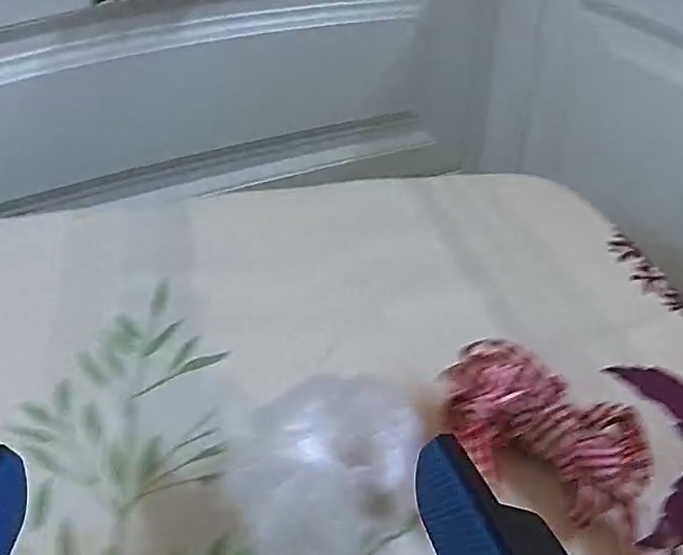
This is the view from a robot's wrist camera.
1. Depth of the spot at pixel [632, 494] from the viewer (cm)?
17.9 centimetres
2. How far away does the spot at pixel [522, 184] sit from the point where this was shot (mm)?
364 millimetres
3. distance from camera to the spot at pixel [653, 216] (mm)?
615 millimetres
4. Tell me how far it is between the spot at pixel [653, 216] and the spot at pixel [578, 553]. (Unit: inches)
21.0 inches
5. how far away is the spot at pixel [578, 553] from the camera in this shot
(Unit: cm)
17.3 centimetres
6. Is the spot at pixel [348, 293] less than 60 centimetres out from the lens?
yes
